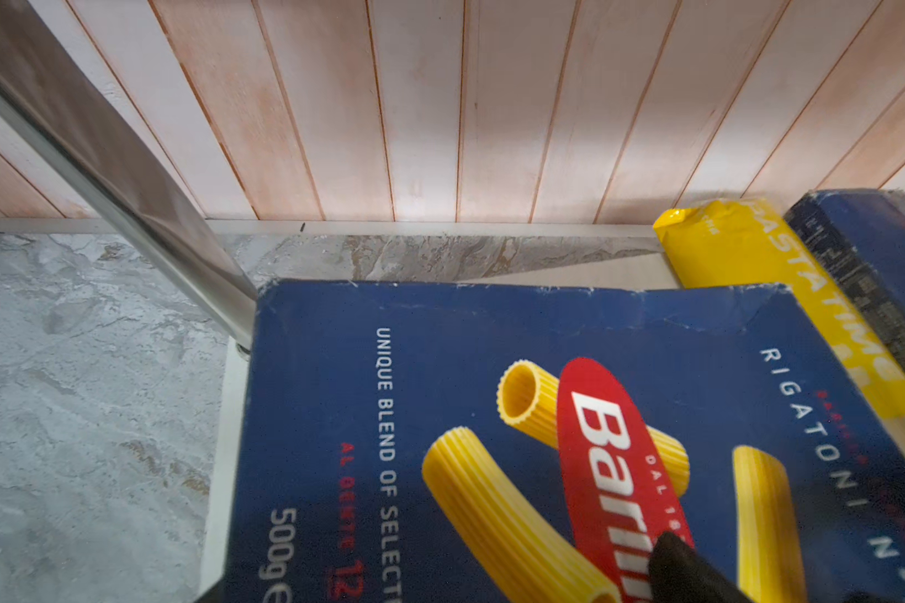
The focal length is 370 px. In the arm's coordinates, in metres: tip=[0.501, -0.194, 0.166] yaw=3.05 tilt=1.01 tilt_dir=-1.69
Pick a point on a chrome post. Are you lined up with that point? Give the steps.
Chrome post: at (120, 172)
Going straight down, the gripper lands at: (463, 557)
Error right in the image ≈ -0.112 m
Error up in the image ≈ 0.102 m
Image right, in the arm's axes = (cos(yaw), sin(yaw)) = (cos(3.05), sin(3.05)) = (-0.996, 0.091)
Image up, in the arm's axes = (-sin(yaw), cos(yaw)) = (-0.091, -0.996)
Move = error right × image right + error up × image up = -0.112 × (-0.996, 0.091) + 0.102 × (-0.091, -0.996) = (0.102, -0.112) m
New position = tip + move = (0.501, -0.194) + (0.102, -0.112) = (0.603, -0.306) m
Length of the move = √(0.102² + (-0.112)²) = 0.151 m
Lined up (within 0.02 m)? 0.151 ≥ 0.02, so no
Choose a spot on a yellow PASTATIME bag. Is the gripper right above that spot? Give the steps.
Yellow PASTATIME bag: at (752, 246)
Going straight down, the gripper lands at: (463, 557)
Error right in the image ≈ 0.181 m
Error up in the image ≈ 0.159 m
Image right, in the arm's axes = (cos(yaw), sin(yaw)) = (cos(3.05), sin(3.05)) = (-0.996, 0.091)
Image up, in the arm's axes = (-sin(yaw), cos(yaw)) = (-0.091, -0.996)
Move = error right × image right + error up × image up = 0.181 × (-0.996, 0.091) + 0.159 × (-0.091, -0.996) = (-0.195, -0.142) m
New position = tip + move = (0.501, -0.194) + (-0.195, -0.142) = (0.306, -0.336) m
Length of the move = √((-0.195)² + (-0.142)²) = 0.241 m
Lined up (within 0.02 m)? 0.241 ≥ 0.02, so no
